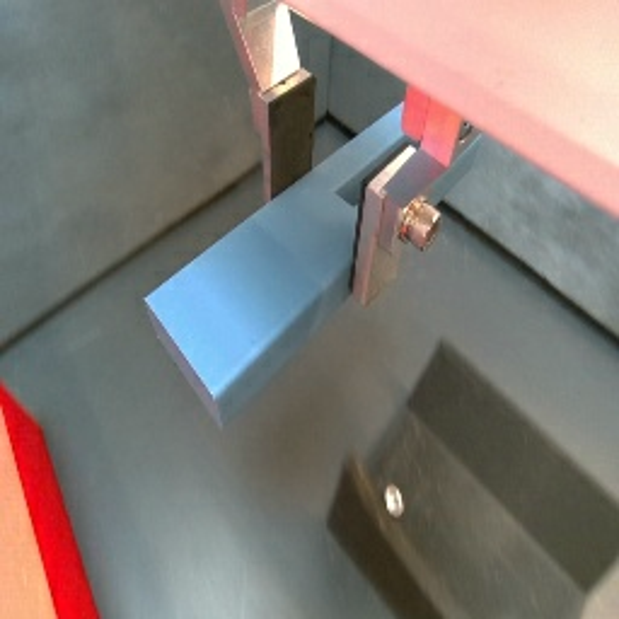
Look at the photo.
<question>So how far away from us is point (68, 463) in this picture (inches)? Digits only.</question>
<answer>8.8</answer>
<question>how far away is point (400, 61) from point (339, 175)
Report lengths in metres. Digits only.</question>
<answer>0.088</answer>
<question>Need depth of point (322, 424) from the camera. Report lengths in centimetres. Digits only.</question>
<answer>24.5</answer>
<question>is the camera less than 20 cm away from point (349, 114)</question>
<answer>No</answer>
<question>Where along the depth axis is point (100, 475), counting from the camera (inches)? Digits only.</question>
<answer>8.8</answer>
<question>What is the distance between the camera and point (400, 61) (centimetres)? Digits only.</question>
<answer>6.7</answer>
